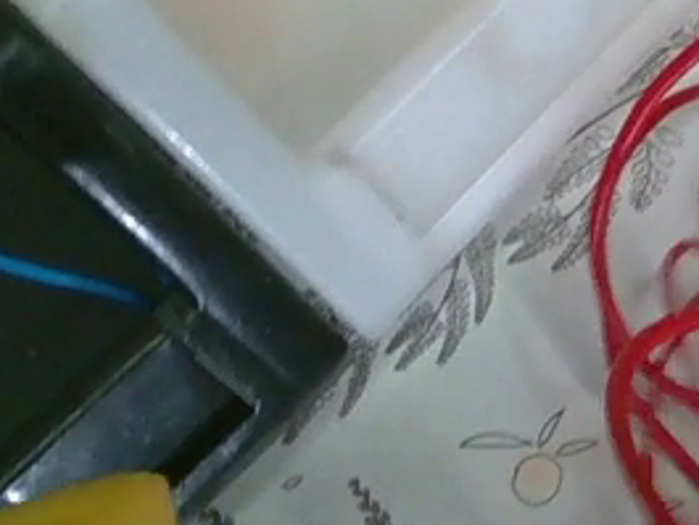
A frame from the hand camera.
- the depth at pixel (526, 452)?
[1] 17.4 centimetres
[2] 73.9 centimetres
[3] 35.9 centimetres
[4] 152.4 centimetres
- 1
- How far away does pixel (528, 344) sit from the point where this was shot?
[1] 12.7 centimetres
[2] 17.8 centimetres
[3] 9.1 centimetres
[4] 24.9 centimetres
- 2
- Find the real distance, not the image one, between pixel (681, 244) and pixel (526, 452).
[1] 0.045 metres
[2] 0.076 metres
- 1
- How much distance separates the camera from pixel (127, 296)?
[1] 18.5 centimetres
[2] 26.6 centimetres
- 1
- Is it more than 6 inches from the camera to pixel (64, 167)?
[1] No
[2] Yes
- 1
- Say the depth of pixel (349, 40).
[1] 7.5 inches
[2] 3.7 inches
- 1
